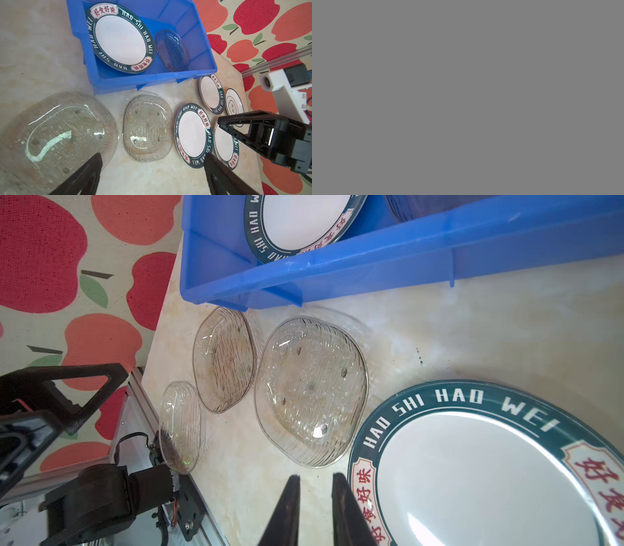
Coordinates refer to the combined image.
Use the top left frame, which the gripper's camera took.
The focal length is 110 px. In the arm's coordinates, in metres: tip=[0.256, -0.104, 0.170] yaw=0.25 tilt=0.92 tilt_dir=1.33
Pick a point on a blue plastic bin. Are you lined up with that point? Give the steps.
Blue plastic bin: pixel (152, 79)
Where the gripper would land if lowered vertically: (111, 144)
Offset right in the image ≈ 0.040 m
Offset up in the image ≈ 0.107 m
Image right, in the arm's axes = (cos(yaw), sin(yaw)) = (cos(0.25), sin(0.25)) = (0.969, 0.247)
Image up, in the arm's axes = (-sin(yaw), cos(yaw)) = (-0.247, 0.969)
Move = offset right · image right + offset up · image up = 0.040 · (0.969, 0.247) + 0.107 · (-0.247, 0.969) = (0.012, 0.114) m
Target = tip + move = (0.256, -0.104) + (0.012, 0.114) = (0.268, 0.010) m
Distance to move = √(0.012² + 0.114²) = 0.115 m
Lined up (within 0.02 m)? 0.115 ≥ 0.02, so no
